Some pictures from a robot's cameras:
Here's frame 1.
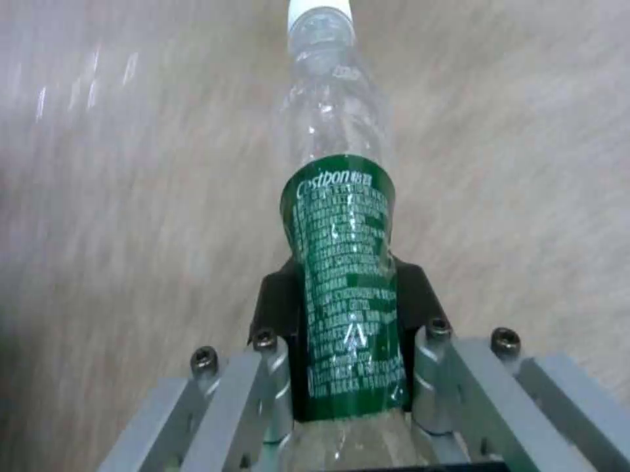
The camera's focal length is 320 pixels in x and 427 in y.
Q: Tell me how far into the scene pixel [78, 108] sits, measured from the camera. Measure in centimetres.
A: 21.2 cm.
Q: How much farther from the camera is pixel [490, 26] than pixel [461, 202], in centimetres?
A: 5.6 cm.
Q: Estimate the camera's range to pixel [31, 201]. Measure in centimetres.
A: 18.8 cm.
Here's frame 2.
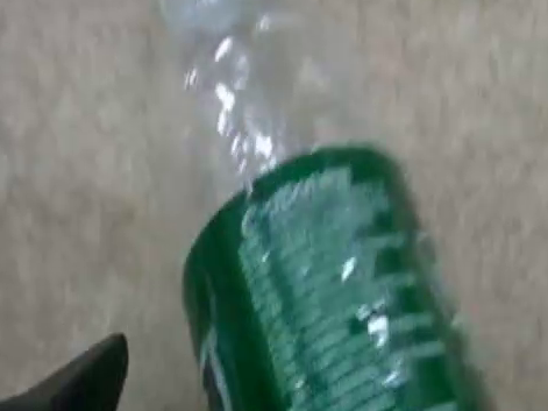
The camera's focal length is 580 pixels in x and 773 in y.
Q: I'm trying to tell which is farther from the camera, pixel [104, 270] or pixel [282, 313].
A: Pixel [104, 270].
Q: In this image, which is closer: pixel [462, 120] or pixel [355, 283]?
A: Pixel [355, 283].
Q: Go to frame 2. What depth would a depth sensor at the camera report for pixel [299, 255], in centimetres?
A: 11.4 cm.
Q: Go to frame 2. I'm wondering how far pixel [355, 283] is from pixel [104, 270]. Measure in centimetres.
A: 9.3 cm.
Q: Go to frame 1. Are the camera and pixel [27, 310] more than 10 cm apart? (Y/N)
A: Y.
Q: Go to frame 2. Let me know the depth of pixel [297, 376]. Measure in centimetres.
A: 10.8 cm.
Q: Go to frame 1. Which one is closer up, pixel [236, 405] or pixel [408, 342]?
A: Pixel [236, 405].
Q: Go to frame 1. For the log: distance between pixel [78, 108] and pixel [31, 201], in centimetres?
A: 5.4 cm.
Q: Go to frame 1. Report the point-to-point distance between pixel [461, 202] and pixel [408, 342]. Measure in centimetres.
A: 12.4 cm.
